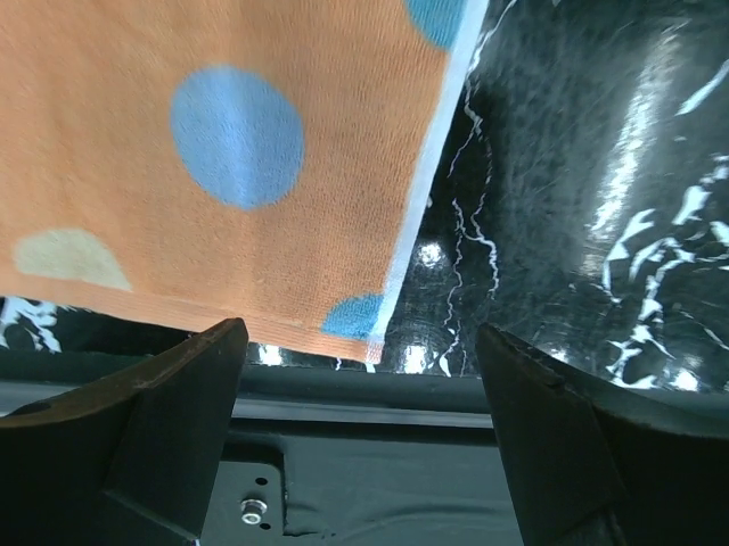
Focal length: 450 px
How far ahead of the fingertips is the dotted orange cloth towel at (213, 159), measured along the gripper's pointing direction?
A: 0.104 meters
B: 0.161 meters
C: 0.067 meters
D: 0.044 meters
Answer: D
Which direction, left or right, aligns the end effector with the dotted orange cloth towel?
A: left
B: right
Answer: A
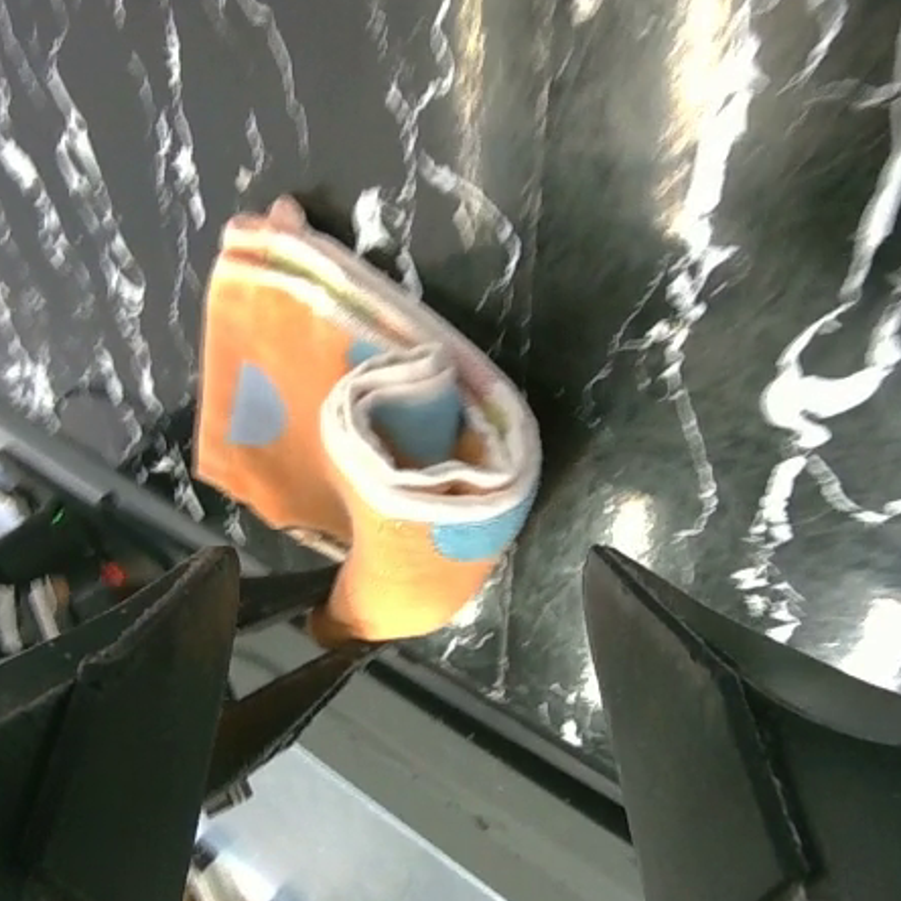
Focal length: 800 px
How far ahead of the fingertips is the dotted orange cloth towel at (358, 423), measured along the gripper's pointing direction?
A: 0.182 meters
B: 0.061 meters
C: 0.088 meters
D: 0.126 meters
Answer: B
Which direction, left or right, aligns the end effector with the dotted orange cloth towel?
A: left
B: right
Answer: A
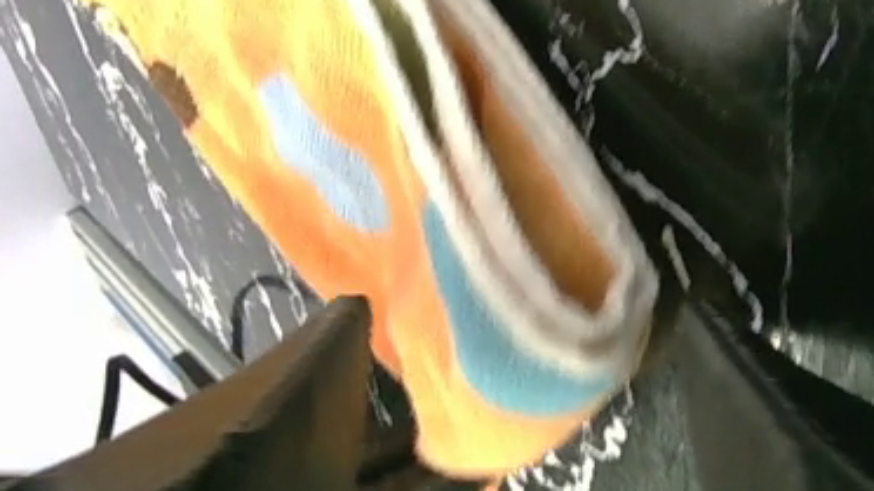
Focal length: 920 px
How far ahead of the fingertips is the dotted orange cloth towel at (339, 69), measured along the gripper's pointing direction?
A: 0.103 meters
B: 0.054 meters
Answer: B
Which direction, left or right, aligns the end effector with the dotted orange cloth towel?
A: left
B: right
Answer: A
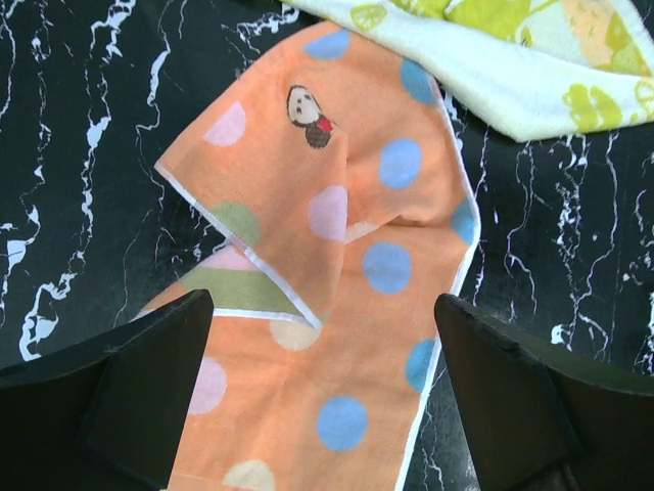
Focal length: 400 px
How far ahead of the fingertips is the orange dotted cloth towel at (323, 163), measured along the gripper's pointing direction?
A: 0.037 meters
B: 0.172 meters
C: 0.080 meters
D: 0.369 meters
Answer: B
